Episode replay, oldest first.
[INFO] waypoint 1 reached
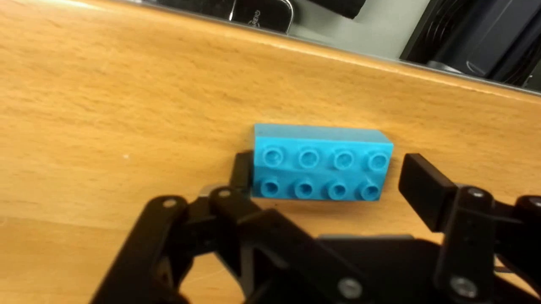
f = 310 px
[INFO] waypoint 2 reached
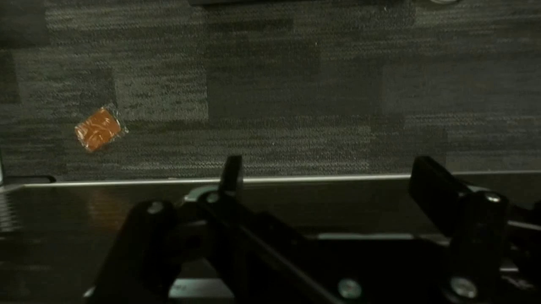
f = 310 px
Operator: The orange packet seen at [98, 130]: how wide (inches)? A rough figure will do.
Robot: approximately 4 in
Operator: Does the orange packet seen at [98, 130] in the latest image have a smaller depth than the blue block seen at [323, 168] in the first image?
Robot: nope
